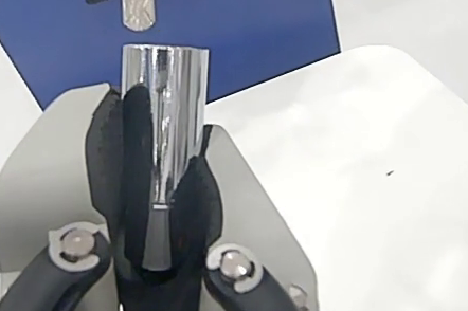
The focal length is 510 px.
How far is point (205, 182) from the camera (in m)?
0.111
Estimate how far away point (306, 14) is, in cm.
62.2
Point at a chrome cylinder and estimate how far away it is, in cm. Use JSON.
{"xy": [171, 71], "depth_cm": 11.8}
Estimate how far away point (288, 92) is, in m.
0.583
